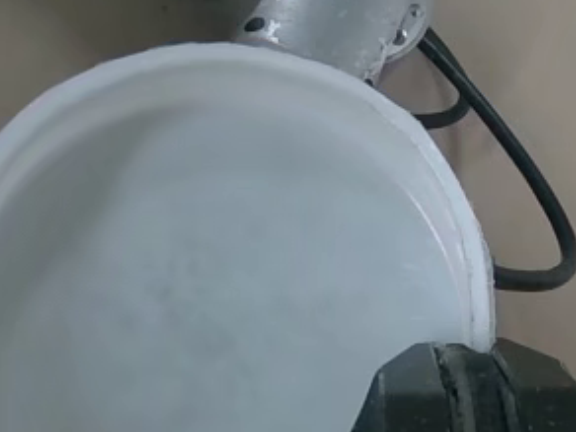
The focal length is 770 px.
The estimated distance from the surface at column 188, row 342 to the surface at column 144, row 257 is 13 mm.
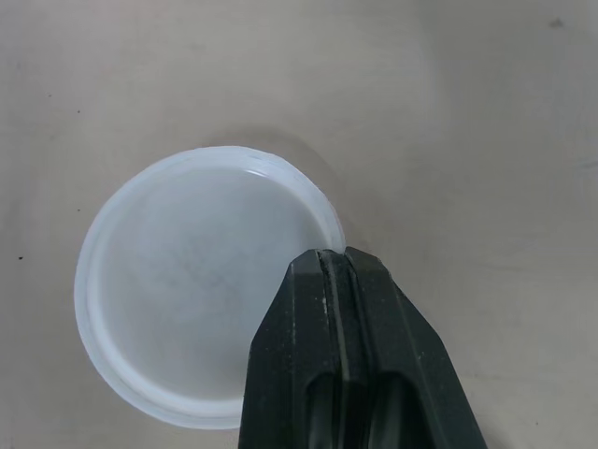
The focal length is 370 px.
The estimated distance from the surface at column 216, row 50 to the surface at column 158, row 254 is 77 mm.
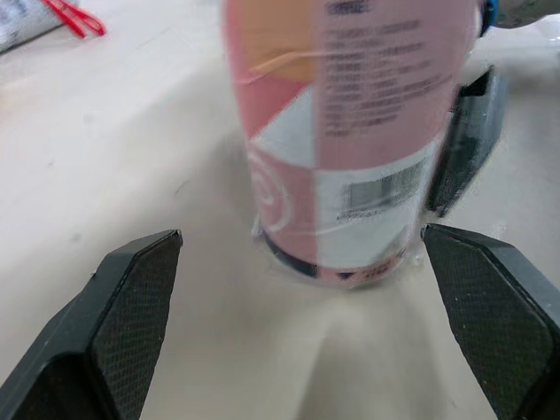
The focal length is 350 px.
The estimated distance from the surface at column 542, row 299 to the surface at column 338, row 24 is 61 mm.
